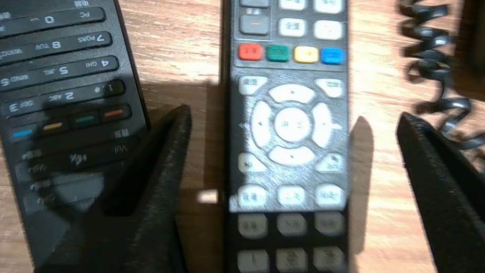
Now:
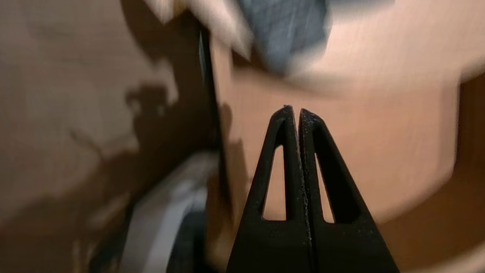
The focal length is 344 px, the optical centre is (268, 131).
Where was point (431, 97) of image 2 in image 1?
out of view
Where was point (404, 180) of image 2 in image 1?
out of view
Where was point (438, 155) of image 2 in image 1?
out of view
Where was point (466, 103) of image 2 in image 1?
out of view
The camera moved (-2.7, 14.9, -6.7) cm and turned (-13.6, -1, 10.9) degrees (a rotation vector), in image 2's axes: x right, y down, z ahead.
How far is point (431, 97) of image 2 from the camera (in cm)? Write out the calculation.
Same point in image 1: out of view, so can't triangulate
Estimated depth ≈ 36.0 cm
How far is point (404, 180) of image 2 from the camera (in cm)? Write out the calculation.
Same point in image 1: out of view, so can't triangulate
Estimated depth ≈ 36.3 cm
